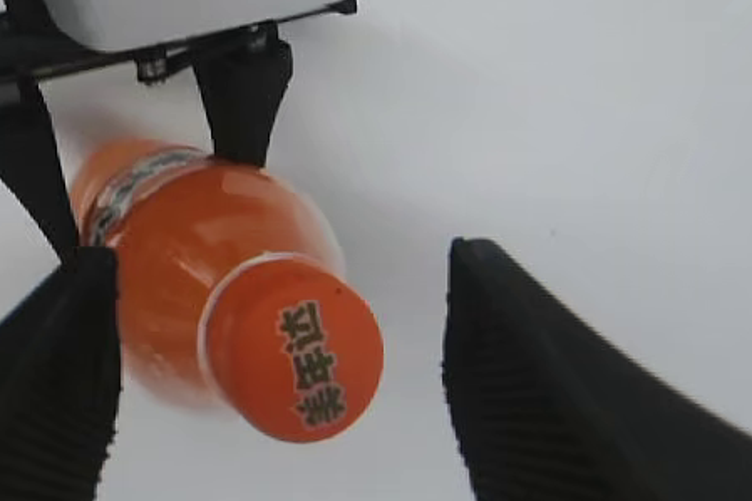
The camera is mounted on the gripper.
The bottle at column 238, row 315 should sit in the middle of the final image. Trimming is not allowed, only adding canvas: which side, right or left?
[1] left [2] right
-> 1
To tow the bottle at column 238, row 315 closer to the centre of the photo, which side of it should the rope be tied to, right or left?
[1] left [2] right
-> 2
